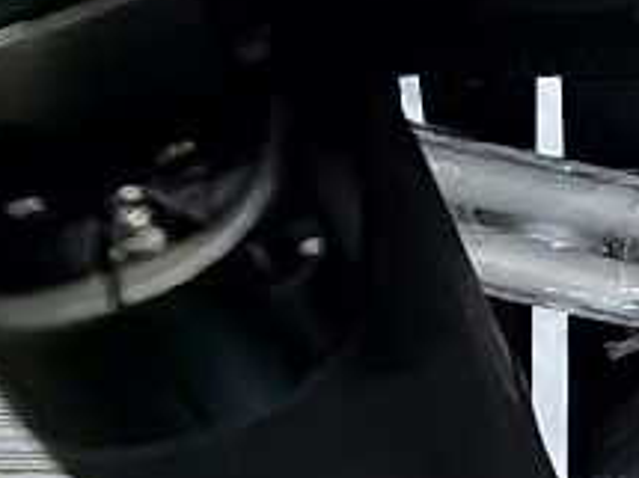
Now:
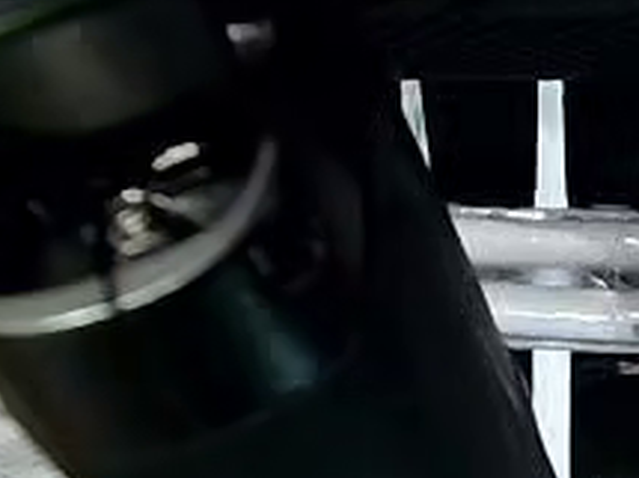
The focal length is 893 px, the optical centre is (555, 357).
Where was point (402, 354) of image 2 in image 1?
on the gripper
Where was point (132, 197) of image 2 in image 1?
on the gripper
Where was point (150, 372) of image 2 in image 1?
on the gripper
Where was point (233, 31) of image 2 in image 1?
on the gripper
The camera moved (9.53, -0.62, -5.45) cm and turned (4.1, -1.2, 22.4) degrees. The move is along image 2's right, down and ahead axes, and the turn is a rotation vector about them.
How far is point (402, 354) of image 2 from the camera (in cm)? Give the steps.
In image 1: it moves with the camera, so can't triangulate
Estimated depth ≈ 6.1 cm
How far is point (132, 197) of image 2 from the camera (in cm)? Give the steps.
In image 1: it moves with the camera, so can't triangulate
Estimated depth ≈ 5.2 cm
